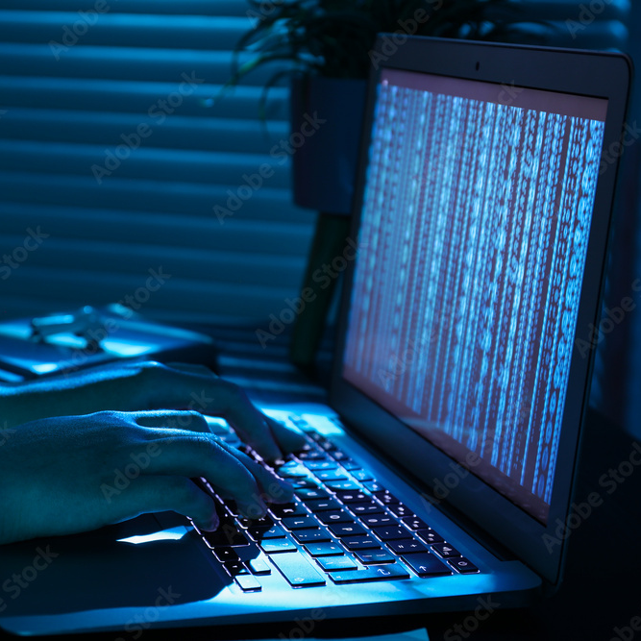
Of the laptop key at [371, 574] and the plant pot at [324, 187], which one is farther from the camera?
plant pot
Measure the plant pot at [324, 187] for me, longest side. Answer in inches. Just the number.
9.3
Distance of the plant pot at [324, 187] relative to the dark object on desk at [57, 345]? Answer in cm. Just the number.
25.6
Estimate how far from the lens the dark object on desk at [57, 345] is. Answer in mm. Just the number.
1075
